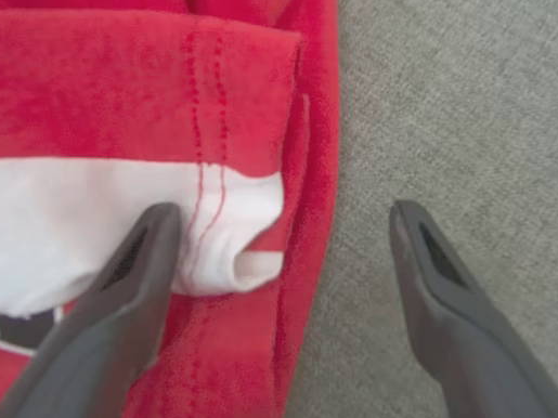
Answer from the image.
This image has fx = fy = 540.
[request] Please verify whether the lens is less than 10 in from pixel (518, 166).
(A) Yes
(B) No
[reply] (A) Yes
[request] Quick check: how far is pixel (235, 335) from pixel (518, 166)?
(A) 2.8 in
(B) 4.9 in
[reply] (A) 2.8 in
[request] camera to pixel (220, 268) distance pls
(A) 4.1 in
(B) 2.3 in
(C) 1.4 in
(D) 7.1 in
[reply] (A) 4.1 in
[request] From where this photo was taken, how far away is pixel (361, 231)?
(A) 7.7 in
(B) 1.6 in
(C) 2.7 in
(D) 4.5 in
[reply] (D) 4.5 in
